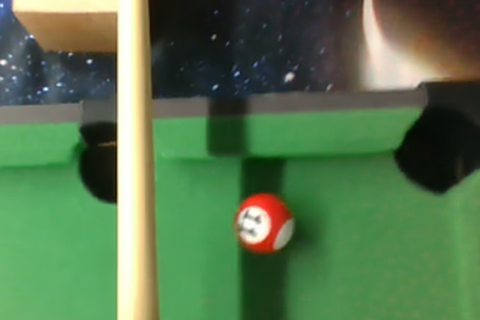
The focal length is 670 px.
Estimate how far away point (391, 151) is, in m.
0.295
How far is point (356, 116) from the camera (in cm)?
28.3
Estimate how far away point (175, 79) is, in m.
0.369
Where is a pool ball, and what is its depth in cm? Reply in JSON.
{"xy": [265, 218], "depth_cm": 27.3}
